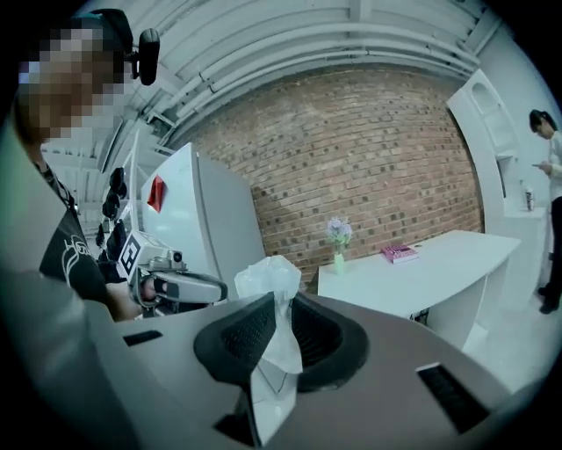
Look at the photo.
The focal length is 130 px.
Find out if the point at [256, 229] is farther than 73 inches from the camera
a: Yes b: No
b: No
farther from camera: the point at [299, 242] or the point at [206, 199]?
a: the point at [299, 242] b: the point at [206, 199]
a: the point at [299, 242]
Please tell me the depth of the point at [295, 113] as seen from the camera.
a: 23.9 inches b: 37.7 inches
b: 37.7 inches
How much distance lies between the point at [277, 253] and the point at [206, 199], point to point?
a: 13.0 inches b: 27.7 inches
b: 27.7 inches
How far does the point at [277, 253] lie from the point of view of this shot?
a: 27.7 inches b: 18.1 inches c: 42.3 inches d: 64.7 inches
c: 42.3 inches
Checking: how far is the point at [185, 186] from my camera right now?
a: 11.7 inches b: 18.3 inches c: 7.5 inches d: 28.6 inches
b: 18.3 inches
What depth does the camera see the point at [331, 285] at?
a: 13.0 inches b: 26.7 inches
b: 26.7 inches
